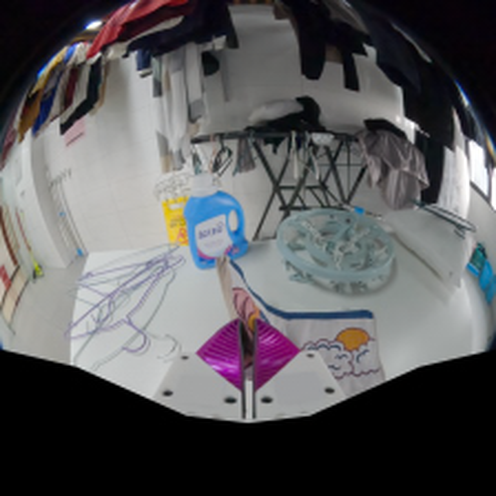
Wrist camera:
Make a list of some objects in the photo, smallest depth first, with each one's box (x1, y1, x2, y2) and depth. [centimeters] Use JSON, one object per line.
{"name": "blue detergent bottle", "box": [184, 173, 248, 270], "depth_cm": 42.7}
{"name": "gray cloth", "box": [356, 131, 430, 210], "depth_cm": 77.8}
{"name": "black garment", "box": [363, 120, 407, 140], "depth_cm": 95.7}
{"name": "gray cloth", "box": [232, 137, 255, 175], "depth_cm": 110.1}
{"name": "yellow packet", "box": [162, 197, 188, 246], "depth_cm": 139.2}
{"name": "black folding drying rack", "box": [190, 131, 365, 241], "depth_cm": 152.8}

